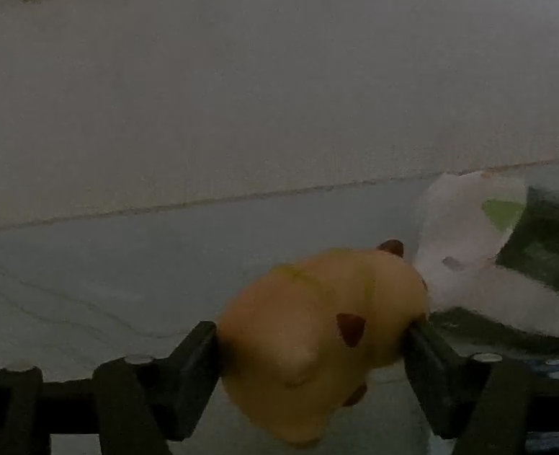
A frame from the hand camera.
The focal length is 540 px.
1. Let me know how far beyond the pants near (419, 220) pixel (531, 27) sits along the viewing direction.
No pants in this image
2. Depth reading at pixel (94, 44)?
Around 0.406 m
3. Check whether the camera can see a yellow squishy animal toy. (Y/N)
Y
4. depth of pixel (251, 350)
Around 0.135 m
